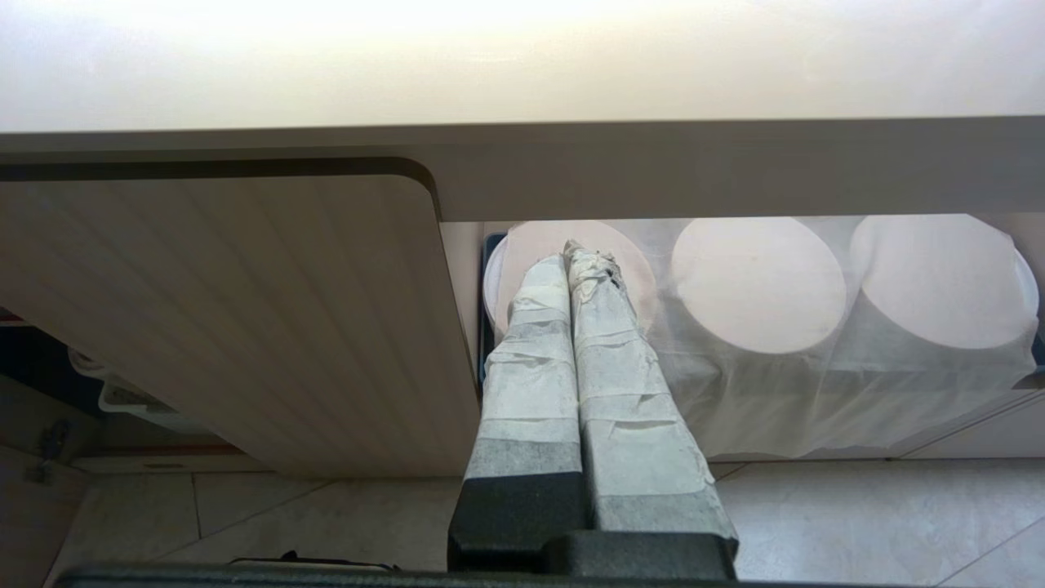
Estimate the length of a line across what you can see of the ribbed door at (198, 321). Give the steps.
True span ≈ 39.7 cm
Edge pixels: (34, 324), (458, 317)
Span in the image = √((458 − 34)² + (324 − 317)²) = 424 px
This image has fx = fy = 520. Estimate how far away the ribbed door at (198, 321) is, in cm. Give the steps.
Distance = focal length × true span / span in the image = 520 × 39.7 / 424 = 48.7 cm
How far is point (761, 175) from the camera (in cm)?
34.4
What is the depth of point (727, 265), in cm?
74.3
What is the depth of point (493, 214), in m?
0.393
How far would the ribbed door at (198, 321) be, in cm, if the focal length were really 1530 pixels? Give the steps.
Distance = focal length × true span / span in the image = 1530 × 39.7 / 424 = 143.3 cm
